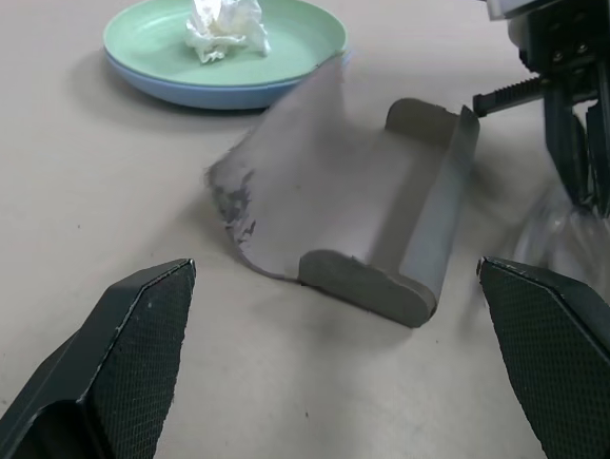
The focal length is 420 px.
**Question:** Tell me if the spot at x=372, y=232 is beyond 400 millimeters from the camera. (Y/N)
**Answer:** N

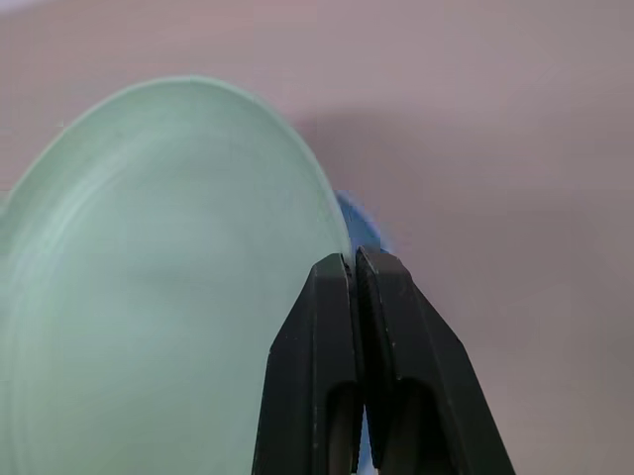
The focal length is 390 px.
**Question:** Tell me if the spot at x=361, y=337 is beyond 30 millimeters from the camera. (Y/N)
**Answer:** Y

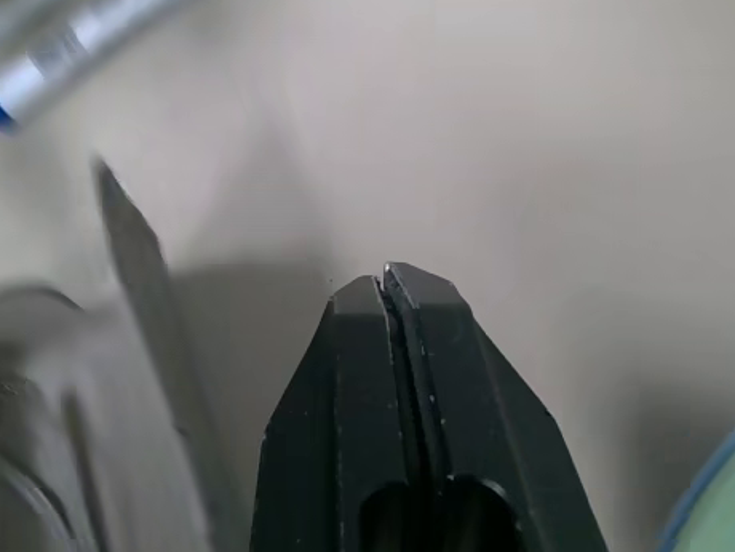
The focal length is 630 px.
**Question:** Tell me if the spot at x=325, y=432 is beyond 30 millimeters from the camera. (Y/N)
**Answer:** Y

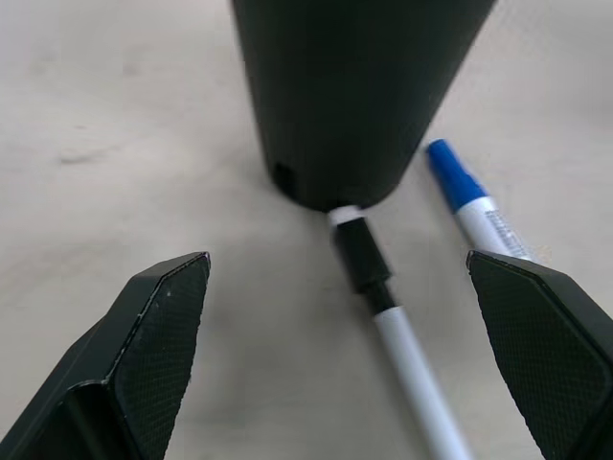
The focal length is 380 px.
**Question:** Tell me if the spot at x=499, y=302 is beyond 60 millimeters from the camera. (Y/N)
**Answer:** Y

